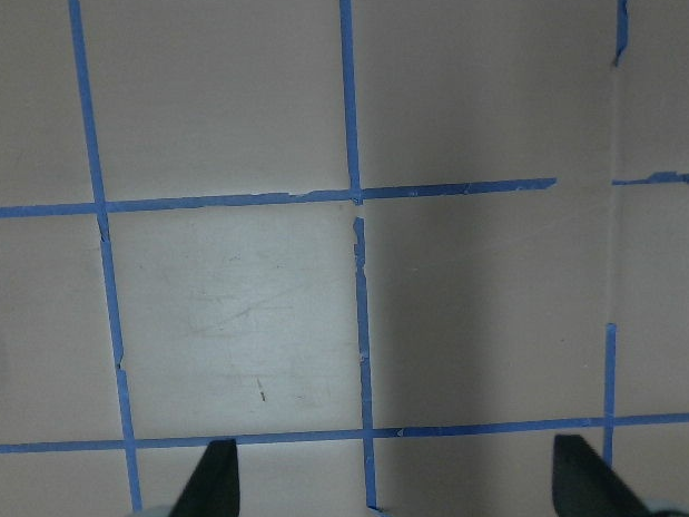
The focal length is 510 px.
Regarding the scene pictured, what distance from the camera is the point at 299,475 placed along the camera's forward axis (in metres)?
0.530

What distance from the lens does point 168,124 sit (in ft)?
1.558

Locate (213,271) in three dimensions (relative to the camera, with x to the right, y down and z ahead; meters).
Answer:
(-0.126, 0.012, 0.497)

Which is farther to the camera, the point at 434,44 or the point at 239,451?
the point at 239,451

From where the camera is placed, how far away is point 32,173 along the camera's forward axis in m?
0.483

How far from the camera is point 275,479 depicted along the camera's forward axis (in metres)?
0.531

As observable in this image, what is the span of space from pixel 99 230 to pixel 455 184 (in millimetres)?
339

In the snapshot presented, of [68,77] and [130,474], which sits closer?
[68,77]

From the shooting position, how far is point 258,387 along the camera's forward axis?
0.515 m

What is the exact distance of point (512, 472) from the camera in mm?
527

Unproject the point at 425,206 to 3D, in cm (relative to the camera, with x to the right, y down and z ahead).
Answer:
(7.7, -4.9, 48.4)

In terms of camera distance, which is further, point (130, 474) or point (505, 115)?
point (130, 474)

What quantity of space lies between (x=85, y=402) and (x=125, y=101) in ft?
0.976

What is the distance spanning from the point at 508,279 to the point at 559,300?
55 millimetres

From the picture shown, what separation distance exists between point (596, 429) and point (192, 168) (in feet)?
1.558

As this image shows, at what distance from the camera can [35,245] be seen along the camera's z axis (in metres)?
0.494

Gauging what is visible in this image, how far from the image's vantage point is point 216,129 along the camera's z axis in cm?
47.5

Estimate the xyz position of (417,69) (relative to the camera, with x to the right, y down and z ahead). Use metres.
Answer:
(0.066, -0.171, 0.465)

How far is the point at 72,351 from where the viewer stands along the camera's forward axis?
51.1 centimetres

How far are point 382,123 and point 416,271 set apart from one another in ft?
0.468

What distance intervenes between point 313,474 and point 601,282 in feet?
1.133
